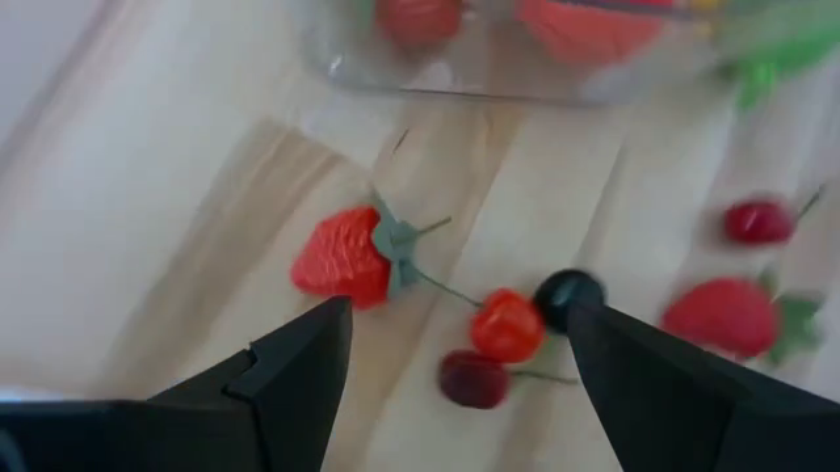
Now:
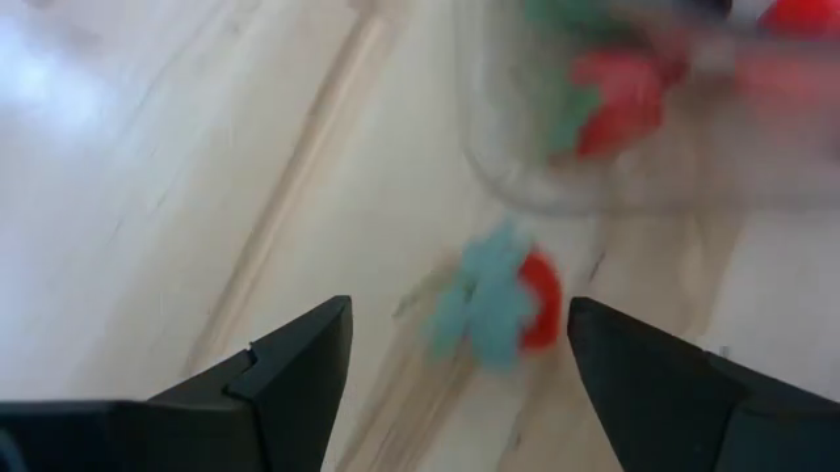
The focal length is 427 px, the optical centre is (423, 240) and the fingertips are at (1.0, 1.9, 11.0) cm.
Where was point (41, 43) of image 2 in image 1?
out of view
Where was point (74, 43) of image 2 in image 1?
out of view
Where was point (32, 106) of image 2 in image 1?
out of view
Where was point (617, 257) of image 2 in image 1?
[417, 133]
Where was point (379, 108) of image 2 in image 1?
out of view
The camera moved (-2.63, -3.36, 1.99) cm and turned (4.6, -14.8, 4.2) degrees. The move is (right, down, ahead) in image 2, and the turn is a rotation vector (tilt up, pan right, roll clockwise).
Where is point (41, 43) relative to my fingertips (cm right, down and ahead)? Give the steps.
Match in image 1: out of view, so can't triangulate
Estimated depth ≈ 15.0 cm
Right of the camera ≈ -13.6 cm
Down from the camera ≈ -7.0 cm
Offset = (right, down, depth) − fingertips = (-13.6, -7.0, 15.0) − (1.0, 1.9, 11.0) = (-14.6, -8.9, 4.0) cm
Between the fingers? no
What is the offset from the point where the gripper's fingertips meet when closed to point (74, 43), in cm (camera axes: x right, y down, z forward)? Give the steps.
Match in image 1: out of view, so can't triangulate
Estimated depth ≈ 15.0 cm
Right of the camera ≈ -12.5 cm
Down from the camera ≈ -7.0 cm
Offset = (right, down, depth) − fingertips = (-12.5, -7.0, 15.0) − (1.0, 1.9, 11.0) = (-13.5, -8.9, 4.0) cm
Between the fingers? no
